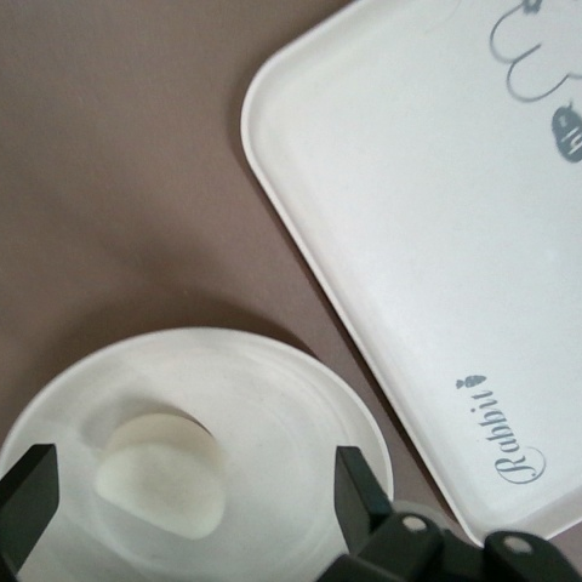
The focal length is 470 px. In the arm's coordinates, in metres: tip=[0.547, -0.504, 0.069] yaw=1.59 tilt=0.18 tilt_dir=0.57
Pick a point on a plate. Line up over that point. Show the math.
Plate: at (277, 411)
Where the gripper would land: (190, 387)
Gap right in the picture ≈ 0.042 m
Gap up in the picture ≈ -0.015 m
Picture right, in the arm's axes = (cos(yaw), sin(yaw)) = (cos(1.59), sin(1.59)) = (-0.019, 1.000)
Picture up, in the arm's axes = (-sin(yaw), cos(yaw)) = (-1.000, -0.019)
Move = gap right × picture right + gap up × picture up = 0.042 × (-0.019, 1.000) + (-0.015) × (-1.000, -0.019) = (0.014, 0.042) m
Target = tip + move = (0.547, -0.504) + (0.014, 0.042) = (0.561, -0.462) m
Length of the move = √(0.014² + 0.042²) = 0.044 m
Lined up to begin with (within 0.02 m)? 0.044 ≥ 0.02, so no
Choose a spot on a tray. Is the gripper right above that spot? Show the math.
Tray: at (428, 136)
Where the gripper would land: (190, 387)
Gap right in the picture ≈ 0.110 m
Gap up in the picture ≈ 0.117 m
Picture right, in the arm's axes = (cos(yaw), sin(yaw)) = (cos(1.59), sin(1.59)) = (-0.019, 1.000)
Picture up, in the arm's axes = (-sin(yaw), cos(yaw)) = (-1.000, -0.019)
Move = gap right × picture right + gap up × picture up = 0.110 × (-0.019, 1.000) + 0.117 × (-1.000, -0.019) = (-0.119, 0.108) m
Target = tip + move = (0.547, -0.504) + (-0.119, 0.108) = (0.428, -0.396) m
Length of the move = √((-0.119)² + 0.108²) = 0.161 m
Lined up (within 0.02 m)? 0.161 ≥ 0.02, so no
